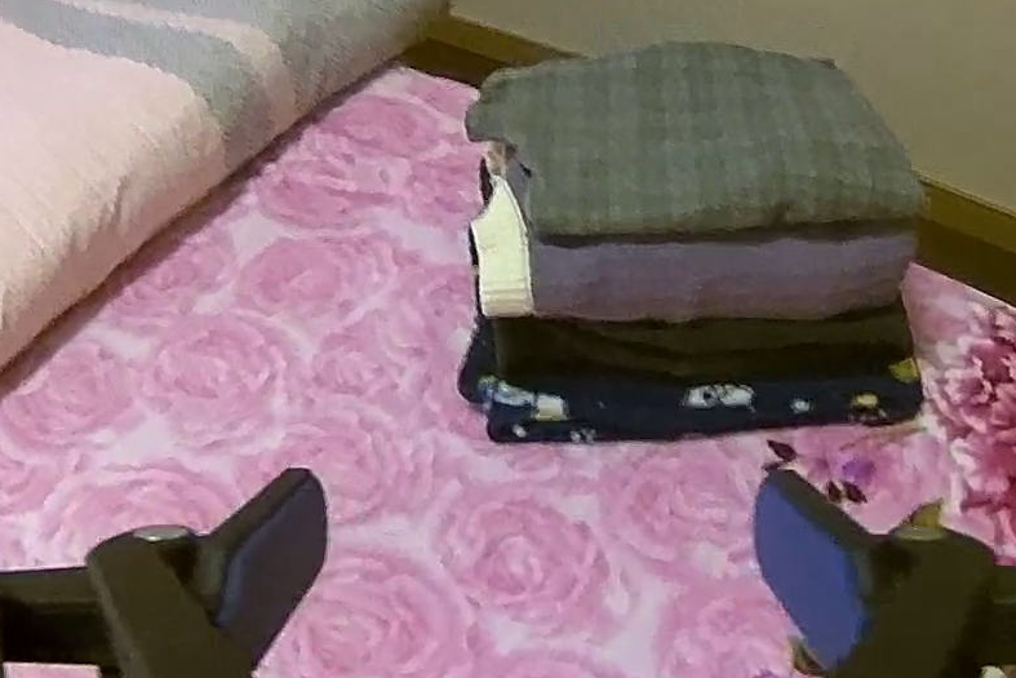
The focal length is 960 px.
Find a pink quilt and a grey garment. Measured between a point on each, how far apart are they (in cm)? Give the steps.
Pink quilt: at (498, 598), depth ~ 57.5 cm
Grey garment: at (686, 137), depth ~ 62.8 cm
Difference across the image ~ 31.6 cm
Depth difference = 62.8 - 57.5 = 5.3 cm
Distance = sqrt(difference across the image**2 + depth difference**2) = sqrt(31.6**2 + 5.3**2) = 32.0 cm
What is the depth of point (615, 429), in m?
0.661
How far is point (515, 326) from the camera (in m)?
0.642
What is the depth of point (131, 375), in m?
0.728
